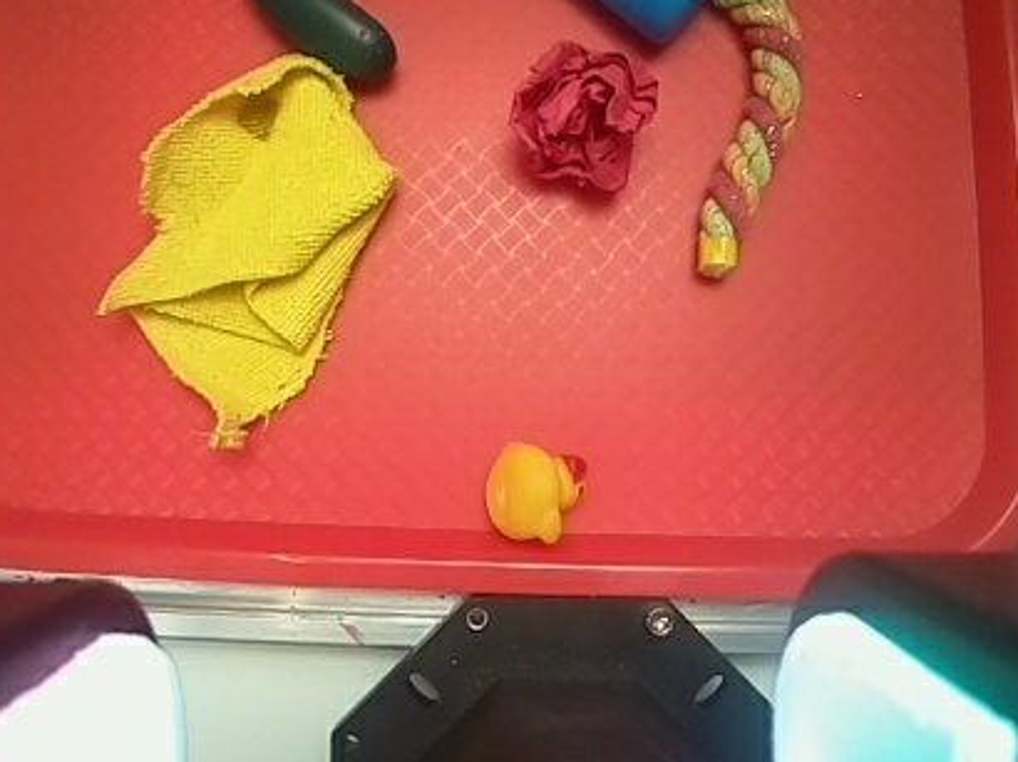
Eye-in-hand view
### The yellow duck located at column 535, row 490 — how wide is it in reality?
2.9 cm

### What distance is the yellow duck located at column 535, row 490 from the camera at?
26.5 cm

